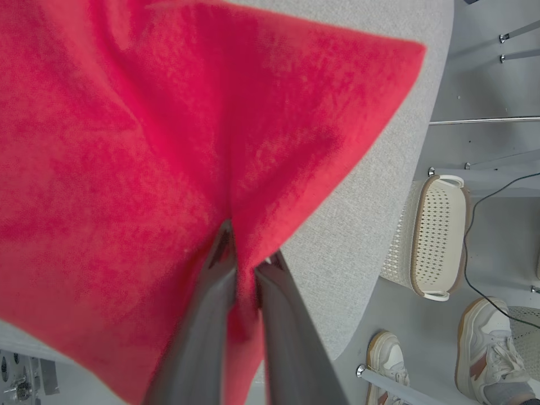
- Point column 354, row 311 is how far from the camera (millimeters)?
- 239 mm
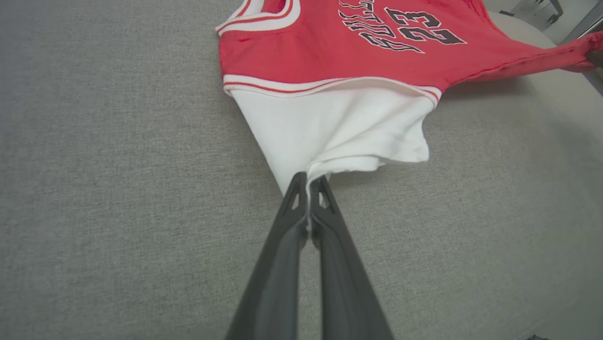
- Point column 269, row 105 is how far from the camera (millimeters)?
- 166 mm
